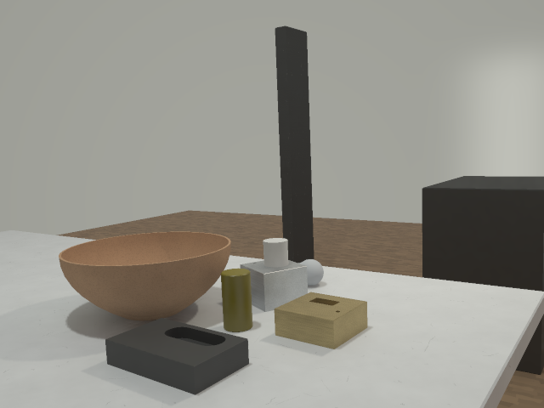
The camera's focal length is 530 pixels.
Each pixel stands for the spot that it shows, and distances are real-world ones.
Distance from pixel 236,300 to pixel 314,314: 105 millimetres
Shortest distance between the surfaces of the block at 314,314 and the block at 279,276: 55 millimetres
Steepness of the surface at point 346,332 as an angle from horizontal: 90°
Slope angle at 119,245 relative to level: 79°
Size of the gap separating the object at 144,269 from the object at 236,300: 21 millimetres
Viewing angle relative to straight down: 83°
